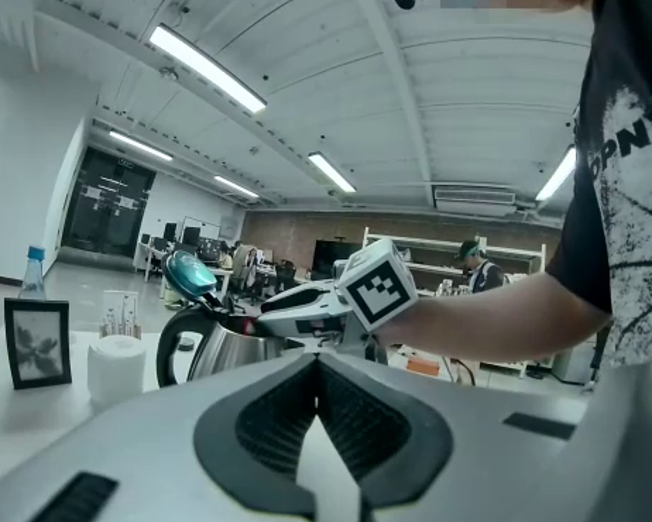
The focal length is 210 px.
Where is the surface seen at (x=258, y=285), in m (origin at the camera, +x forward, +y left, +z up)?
(4.654, 1.509, -0.567)

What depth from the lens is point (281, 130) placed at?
2.683 meters

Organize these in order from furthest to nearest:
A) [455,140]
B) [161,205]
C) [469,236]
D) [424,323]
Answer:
[161,205], [469,236], [455,140], [424,323]

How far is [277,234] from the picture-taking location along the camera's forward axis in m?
5.110

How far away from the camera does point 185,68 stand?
59.91 inches

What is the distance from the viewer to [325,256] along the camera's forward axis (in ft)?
14.781

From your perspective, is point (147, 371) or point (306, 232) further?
point (306, 232)

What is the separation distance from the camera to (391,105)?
1.910 metres

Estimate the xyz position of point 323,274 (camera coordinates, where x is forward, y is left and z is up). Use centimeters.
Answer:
(420.2, 4.1, -26.7)

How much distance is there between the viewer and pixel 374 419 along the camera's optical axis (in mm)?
72

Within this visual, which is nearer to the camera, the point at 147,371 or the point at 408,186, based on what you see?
the point at 147,371

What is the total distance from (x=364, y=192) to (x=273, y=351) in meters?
4.341

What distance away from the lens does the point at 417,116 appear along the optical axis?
174.4cm

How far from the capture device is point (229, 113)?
2.164m

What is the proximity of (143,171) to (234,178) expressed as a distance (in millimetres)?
2351

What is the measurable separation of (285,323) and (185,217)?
5.267 metres

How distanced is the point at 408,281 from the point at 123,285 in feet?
14.986

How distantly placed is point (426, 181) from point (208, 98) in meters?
3.221

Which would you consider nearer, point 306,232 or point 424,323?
point 424,323

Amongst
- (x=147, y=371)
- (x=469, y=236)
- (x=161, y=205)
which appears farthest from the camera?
(x=161, y=205)

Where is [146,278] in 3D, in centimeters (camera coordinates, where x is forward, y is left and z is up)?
(363.7, 376.8, -41.5)

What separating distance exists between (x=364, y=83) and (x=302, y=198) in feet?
10.336

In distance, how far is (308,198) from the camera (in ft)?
15.303
